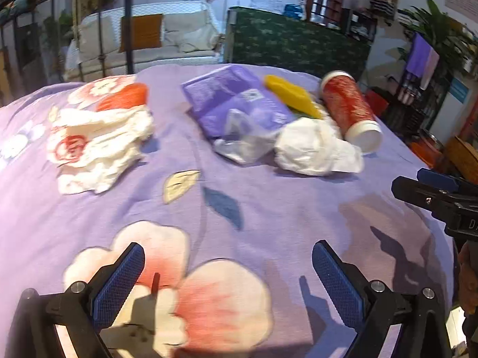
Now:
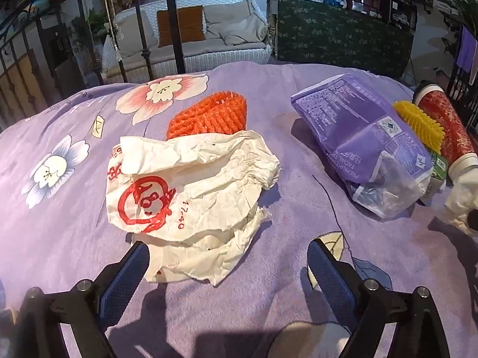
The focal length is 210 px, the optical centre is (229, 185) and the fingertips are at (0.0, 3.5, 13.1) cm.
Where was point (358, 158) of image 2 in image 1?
[217, 118]
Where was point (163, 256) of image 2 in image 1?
[73, 177]
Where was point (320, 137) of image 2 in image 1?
[196, 109]
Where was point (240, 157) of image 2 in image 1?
[130, 121]
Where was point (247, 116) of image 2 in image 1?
[147, 100]
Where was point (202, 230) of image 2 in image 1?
[96, 159]
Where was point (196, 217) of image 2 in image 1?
[94, 153]
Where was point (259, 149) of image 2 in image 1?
[144, 115]
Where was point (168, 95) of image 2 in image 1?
[105, 90]
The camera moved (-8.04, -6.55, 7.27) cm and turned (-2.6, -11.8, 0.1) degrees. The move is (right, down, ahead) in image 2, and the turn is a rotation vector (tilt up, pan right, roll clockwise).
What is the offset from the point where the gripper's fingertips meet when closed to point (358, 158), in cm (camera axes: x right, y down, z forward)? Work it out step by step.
Same point in image 1: (217, 118)
Lens distortion: too large to triangulate
Depth by eye ≈ 16.2 cm
Right of the camera ≈ 11.5 cm
Down from the camera ≈ -2.4 cm
From the fingertips = (right, down, depth) - fingertips = (11.5, -2.4, 16.2) - (0.0, 3.5, 13.1) = (11.5, -5.9, 3.1) cm
If I closed now, would that point be between the fingertips? no
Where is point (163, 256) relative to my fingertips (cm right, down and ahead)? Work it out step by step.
Same point in image 1: (73, 177)
Lens distortion: too large to triangulate
Depth by eye ≈ 13.7 cm
Right of the camera ≈ -4.7 cm
Down from the camera ≈ 5.1 cm
From the fingertips = (right, down, depth) - fingertips = (-4.7, 5.1, 13.7) - (0.0, 3.5, 13.1) = (-4.7, 1.6, 0.6) cm
If I closed now, would that point be between the fingertips? maybe
